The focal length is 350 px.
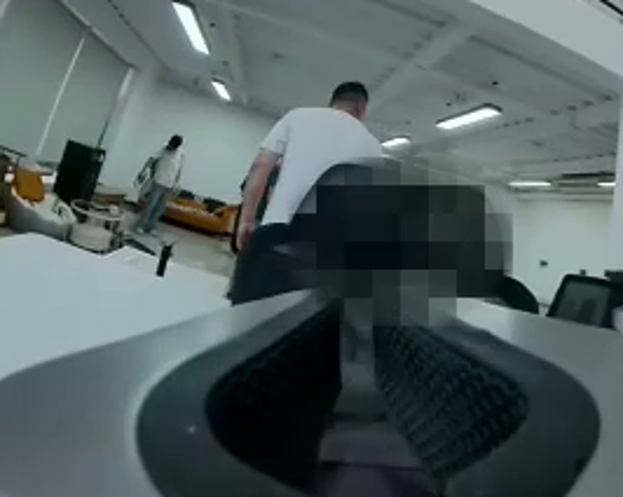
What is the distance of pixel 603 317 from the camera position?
138.2 centimetres

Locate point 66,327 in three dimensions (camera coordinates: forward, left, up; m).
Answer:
(0.568, 0.402, -0.154)

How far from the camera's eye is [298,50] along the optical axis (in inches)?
132.92

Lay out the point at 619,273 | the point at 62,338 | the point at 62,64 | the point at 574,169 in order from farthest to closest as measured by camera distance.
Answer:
1. the point at 574,169
2. the point at 62,64
3. the point at 619,273
4. the point at 62,338

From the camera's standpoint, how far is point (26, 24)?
8.294ft

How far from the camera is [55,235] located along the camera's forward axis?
140.38 inches

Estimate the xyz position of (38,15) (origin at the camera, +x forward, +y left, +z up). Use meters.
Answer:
(2.604, 2.877, 2.053)

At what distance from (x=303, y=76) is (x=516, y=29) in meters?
3.13

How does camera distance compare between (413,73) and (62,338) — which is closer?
(62,338)

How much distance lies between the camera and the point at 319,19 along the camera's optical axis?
2.60 meters

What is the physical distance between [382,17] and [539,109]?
2.15 metres

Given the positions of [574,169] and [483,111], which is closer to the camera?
[483,111]

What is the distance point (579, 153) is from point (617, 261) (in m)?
3.18

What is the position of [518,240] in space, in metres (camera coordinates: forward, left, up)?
(6.211, -3.872, -0.048)

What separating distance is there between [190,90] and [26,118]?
276.4 cm

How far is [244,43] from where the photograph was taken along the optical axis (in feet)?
11.81

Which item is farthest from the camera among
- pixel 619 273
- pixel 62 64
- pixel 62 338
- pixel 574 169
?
pixel 574 169

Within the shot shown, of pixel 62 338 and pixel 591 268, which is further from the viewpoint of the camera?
pixel 591 268

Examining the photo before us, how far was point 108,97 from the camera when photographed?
4779 mm

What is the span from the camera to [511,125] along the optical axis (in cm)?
381.1

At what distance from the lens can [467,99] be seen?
3383 millimetres

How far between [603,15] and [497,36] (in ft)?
2.57

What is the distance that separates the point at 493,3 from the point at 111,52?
4.99 meters
